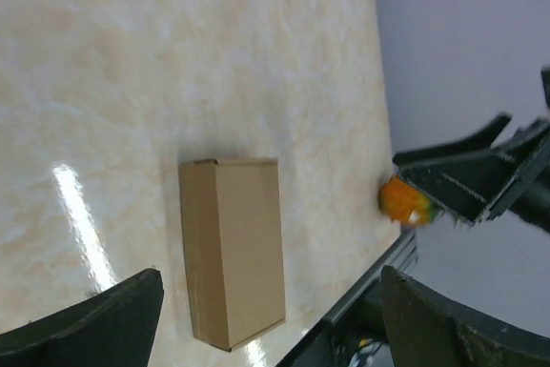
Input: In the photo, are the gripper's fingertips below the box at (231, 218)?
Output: Yes.
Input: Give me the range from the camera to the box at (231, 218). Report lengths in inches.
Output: Roughly 13.7 inches.
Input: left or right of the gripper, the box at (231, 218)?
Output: I'm going with left.
